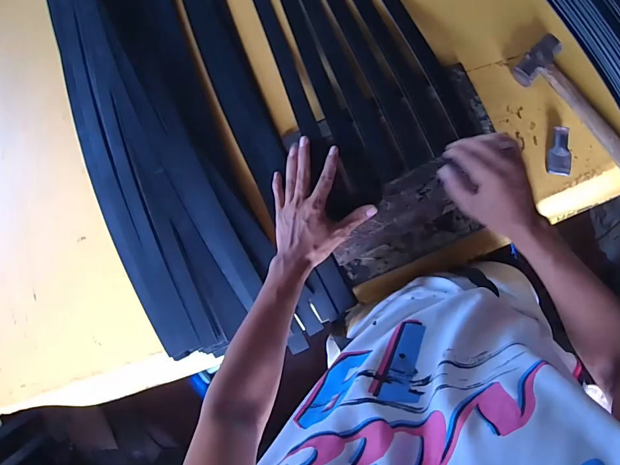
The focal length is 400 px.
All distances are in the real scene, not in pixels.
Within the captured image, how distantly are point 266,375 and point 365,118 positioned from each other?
14.63 inches

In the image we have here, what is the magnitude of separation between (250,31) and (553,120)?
521 mm

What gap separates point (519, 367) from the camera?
28.1 centimetres

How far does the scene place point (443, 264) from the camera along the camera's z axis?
61.0 centimetres

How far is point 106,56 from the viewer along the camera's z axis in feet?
2.034

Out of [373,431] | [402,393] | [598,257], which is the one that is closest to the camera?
[373,431]

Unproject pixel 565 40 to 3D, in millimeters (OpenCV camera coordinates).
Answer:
(420, -329, 520)

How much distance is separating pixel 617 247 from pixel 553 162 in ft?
3.323

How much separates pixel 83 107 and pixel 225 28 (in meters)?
0.299

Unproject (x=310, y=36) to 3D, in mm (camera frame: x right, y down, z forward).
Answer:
(-7, -310, 586)

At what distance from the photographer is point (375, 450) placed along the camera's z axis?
0.804 feet

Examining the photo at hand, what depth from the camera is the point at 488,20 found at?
0.543 metres

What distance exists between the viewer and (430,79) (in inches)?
21.24

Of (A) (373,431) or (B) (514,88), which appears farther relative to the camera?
(B) (514,88)

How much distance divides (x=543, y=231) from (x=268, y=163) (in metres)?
0.397

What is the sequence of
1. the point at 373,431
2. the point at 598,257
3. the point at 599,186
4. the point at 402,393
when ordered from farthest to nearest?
the point at 598,257 → the point at 599,186 → the point at 402,393 → the point at 373,431

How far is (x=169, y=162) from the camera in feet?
1.976

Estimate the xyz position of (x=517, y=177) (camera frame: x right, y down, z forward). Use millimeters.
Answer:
(235, -64, 414)

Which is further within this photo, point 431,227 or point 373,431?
point 431,227

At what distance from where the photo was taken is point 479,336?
37.3 cm

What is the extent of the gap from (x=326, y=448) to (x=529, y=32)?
2.167 feet

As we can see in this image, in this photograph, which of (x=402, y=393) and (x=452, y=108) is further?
(x=452, y=108)

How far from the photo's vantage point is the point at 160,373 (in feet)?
2.277
